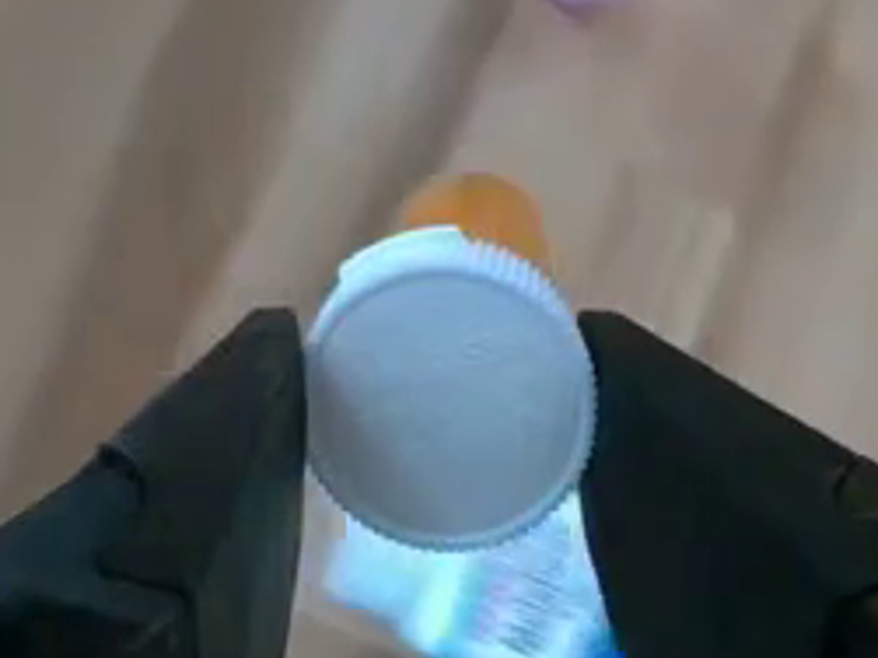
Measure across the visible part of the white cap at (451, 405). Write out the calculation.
True span ≈ 2.7 cm
Opposite edges: (451, 229), (451, 547)
Span in the image = 547 - 229 = 318 px
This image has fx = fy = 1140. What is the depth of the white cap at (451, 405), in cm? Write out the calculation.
Distance from the camera = focal length × true span / span in the image = 1140 × 2.7 / 318 = 9.7 cm
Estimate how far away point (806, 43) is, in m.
0.357
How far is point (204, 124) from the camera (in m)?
0.316
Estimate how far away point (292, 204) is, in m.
0.316
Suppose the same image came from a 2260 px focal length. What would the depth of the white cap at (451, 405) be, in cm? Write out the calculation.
Distance from the camera = focal length × true span / span in the image = 2260 × 2.7 / 318 = 19.2 cm
